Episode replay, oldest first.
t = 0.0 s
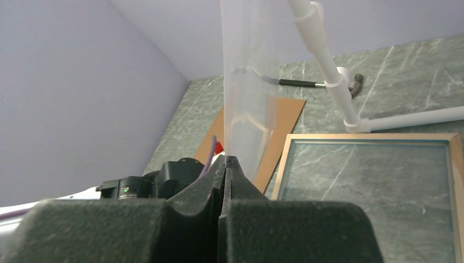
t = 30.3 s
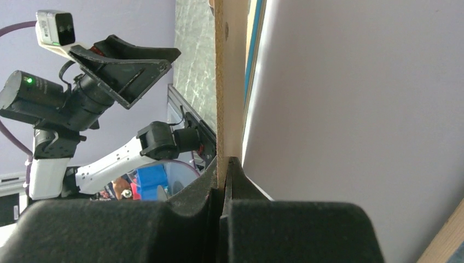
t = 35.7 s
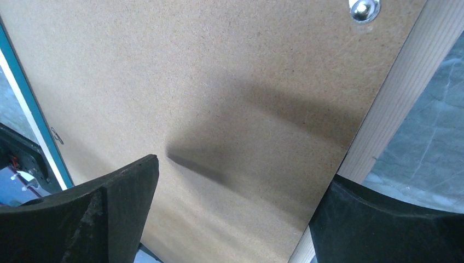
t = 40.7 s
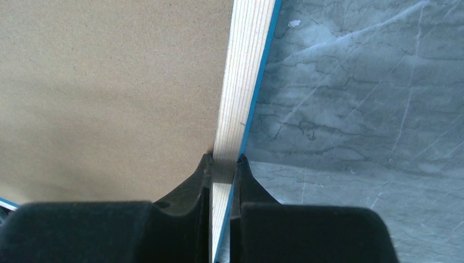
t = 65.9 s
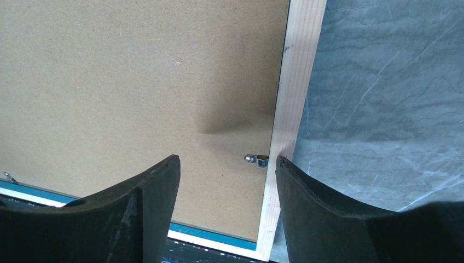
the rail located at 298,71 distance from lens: 11.7 centimetres.
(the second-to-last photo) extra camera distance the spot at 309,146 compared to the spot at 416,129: 2.4 centimetres.
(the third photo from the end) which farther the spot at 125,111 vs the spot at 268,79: The spot at 125,111.
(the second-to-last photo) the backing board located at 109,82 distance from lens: 15.2 centimetres.
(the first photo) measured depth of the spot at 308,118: 63.9 centimetres.
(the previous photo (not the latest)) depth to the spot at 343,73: 10.8 centimetres.
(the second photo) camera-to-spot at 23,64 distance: 61.1 centimetres.
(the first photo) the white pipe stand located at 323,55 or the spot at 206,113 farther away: The spot at 206,113.
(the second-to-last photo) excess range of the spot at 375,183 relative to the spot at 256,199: 5.8 centimetres.
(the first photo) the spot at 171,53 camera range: 99.3 centimetres.
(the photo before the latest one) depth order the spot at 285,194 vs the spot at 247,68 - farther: The spot at 285,194.
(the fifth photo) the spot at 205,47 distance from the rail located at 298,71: 5.6 centimetres.
